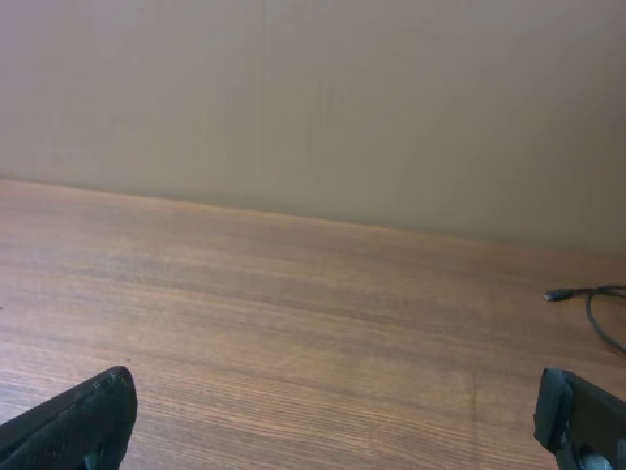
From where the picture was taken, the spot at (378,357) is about 38cm away.
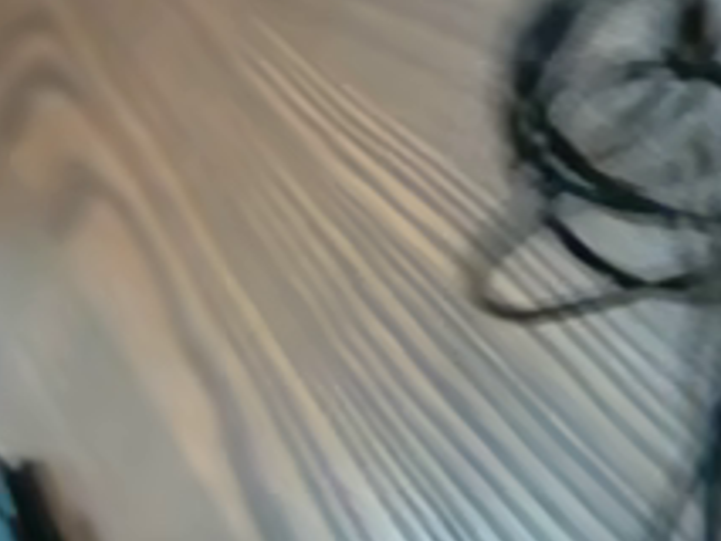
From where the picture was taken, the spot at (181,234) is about 47cm away.
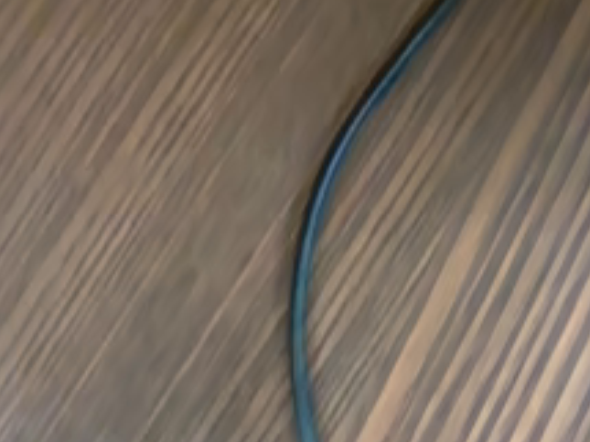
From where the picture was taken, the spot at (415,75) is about 20cm away.
